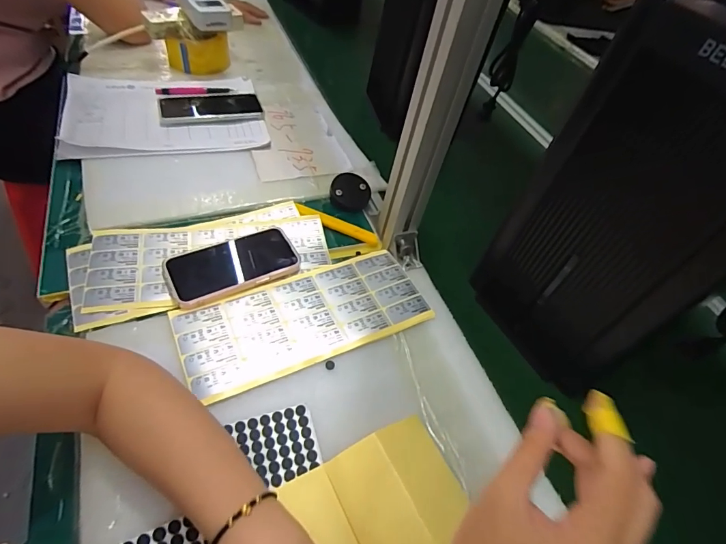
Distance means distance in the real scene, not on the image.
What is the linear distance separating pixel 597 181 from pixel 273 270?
35.6 cm

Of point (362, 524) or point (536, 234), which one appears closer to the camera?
point (362, 524)

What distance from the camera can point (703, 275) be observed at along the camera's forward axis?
1.102 feet

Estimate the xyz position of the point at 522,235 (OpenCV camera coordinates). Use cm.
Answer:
(17.9, -4.1, 47.1)

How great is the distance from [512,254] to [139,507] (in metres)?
0.438

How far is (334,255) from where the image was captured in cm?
55.6

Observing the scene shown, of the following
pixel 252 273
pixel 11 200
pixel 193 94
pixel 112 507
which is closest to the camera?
pixel 112 507

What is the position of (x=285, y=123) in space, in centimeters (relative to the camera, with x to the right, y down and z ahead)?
(-13.3, -25.7, 71.9)

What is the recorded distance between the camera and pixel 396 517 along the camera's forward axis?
0.349 meters

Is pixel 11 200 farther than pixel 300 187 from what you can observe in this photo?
Yes

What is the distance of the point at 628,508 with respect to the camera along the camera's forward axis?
0.638 feet

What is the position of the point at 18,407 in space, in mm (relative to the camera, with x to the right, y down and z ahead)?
(-245, 96, 298)

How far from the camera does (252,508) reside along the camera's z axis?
290 mm

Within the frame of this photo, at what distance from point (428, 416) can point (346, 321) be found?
0.137m

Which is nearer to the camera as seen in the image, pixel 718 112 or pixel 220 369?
pixel 718 112

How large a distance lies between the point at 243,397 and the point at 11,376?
0.590 feet

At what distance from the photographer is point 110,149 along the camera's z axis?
59.5 centimetres

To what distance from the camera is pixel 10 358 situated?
11.78 inches

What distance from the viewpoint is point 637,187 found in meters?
0.360

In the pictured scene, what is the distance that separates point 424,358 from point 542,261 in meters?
0.168

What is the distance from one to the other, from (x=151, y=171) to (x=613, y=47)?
56.8 cm

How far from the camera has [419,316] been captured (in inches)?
19.57

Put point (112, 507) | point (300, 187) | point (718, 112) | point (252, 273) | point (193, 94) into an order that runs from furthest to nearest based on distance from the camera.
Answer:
1. point (193, 94)
2. point (300, 187)
3. point (252, 273)
4. point (112, 507)
5. point (718, 112)
